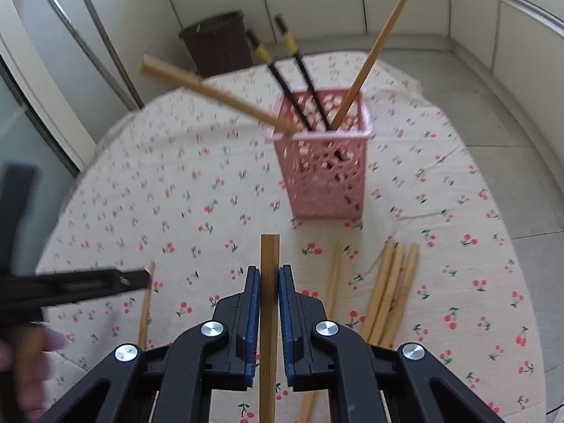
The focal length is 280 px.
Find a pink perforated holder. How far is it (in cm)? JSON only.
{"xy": [323, 165], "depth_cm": 21.0}
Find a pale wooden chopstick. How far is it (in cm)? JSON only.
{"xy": [308, 402], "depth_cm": 16.4}
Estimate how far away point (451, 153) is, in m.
0.28
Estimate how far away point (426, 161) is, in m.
0.28
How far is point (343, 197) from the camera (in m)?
0.24
